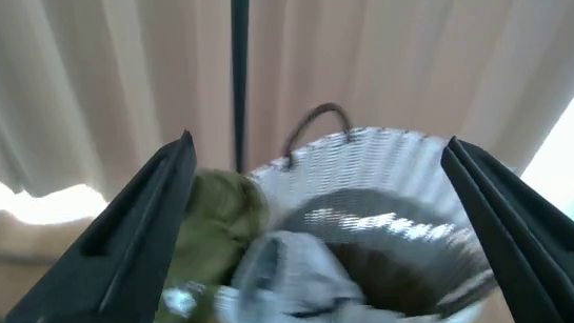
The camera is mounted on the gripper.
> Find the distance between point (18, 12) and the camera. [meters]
Looks like 0.659 meters.
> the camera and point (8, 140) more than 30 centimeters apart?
Yes.
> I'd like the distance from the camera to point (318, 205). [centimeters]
62.3 centimeters or so.
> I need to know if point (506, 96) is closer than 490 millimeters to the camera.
No.
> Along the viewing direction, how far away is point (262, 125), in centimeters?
About 85.0 centimeters.
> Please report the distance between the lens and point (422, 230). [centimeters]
The depth is 63.5 centimeters.
